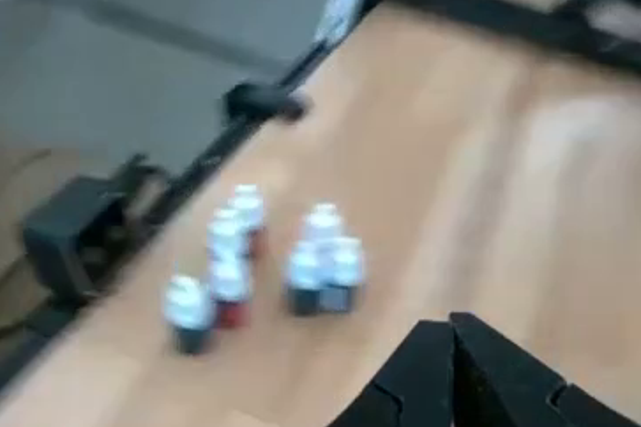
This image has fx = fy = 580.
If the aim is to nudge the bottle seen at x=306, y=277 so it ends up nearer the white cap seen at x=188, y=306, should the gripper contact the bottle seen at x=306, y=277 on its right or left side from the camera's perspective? right
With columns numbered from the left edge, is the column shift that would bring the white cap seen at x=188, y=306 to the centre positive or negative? positive
